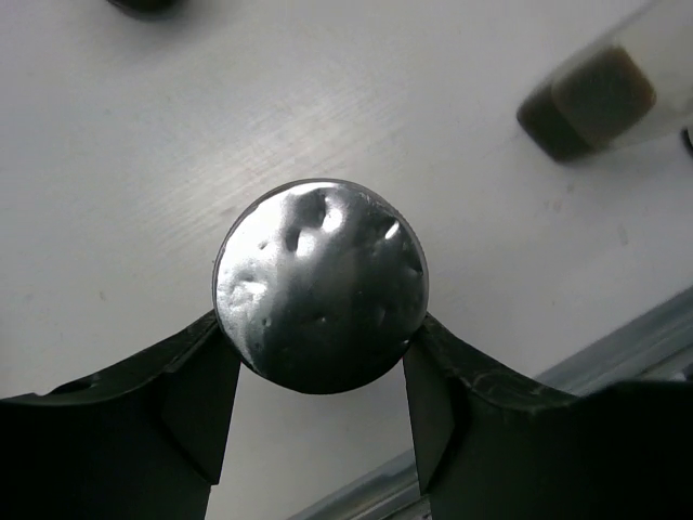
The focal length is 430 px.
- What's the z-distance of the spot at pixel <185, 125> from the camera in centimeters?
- 28.0 centimetres
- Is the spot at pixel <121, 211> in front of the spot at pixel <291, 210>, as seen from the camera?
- No
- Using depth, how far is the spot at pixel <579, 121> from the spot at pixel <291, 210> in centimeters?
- 21.1 centimetres
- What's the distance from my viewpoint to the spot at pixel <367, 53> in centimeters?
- 28.2 centimetres
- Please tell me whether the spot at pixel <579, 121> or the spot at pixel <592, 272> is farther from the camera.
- The spot at pixel <592, 272>
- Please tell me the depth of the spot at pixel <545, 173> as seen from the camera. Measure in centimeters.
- 29.2 centimetres
